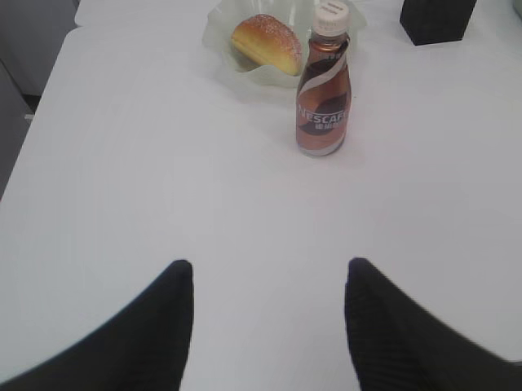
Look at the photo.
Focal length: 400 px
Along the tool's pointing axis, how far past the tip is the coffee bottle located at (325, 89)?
roughly 30 cm
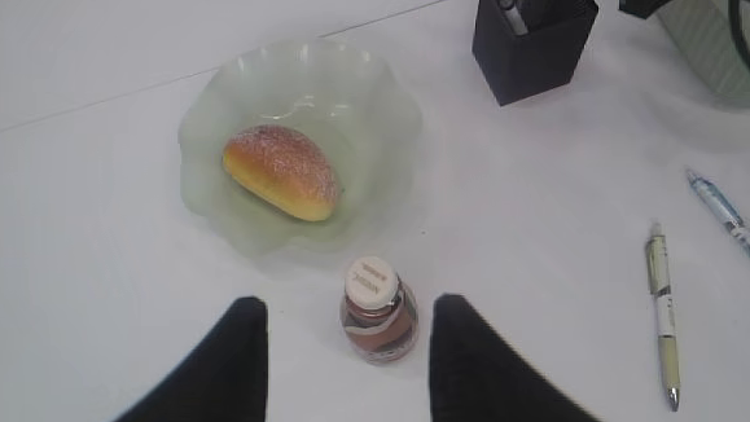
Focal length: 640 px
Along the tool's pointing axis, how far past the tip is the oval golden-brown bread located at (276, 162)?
roughly 41 cm
